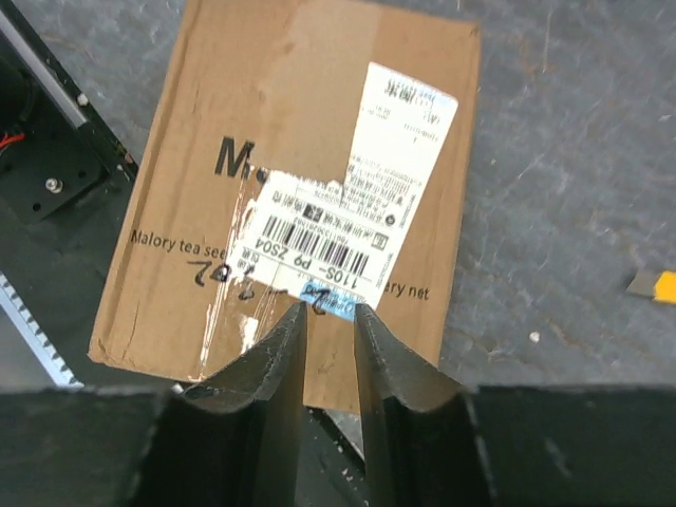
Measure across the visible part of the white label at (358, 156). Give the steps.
Real size ~ 13.0 cm
Endpoints: (296, 296), (397, 71)
Size in the image = sqrt((397 - 296)**2 + (296 - 71)**2) = 247 px
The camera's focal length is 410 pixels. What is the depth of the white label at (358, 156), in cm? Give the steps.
Distance from the camera = focal length * real size / size in the image = 410 * 13.0 / 247 = 21.6 cm
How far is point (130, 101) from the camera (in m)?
0.331
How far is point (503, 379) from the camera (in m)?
0.294
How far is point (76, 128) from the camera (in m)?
0.322
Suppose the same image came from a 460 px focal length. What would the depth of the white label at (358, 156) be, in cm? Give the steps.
Distance from the camera = focal length * real size / size in the image = 460 * 13.0 / 247 = 24.2 cm
